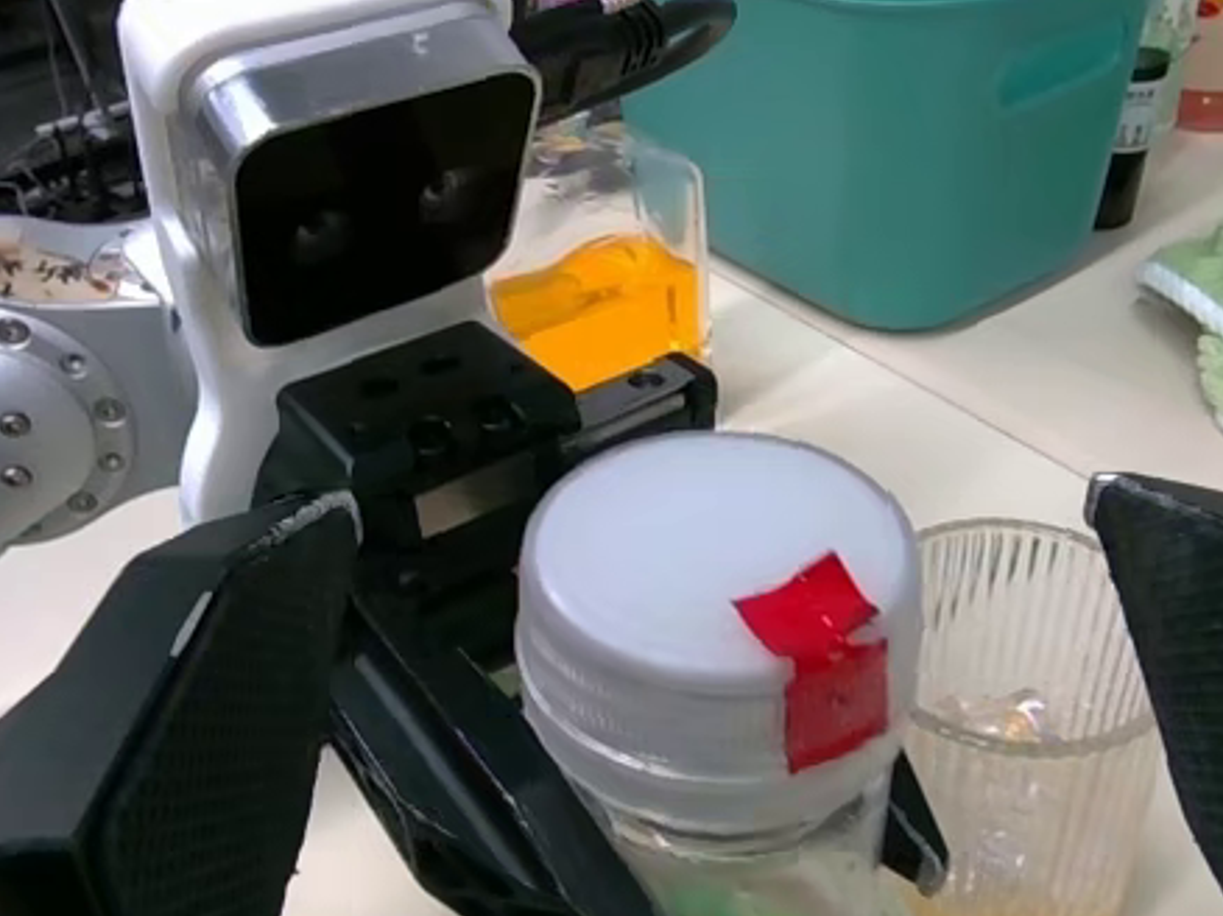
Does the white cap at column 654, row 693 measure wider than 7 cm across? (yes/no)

no

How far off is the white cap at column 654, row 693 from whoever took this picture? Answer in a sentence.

Relative to the camera, the white cap at column 654, row 693 sits at a depth of 8.8 cm.

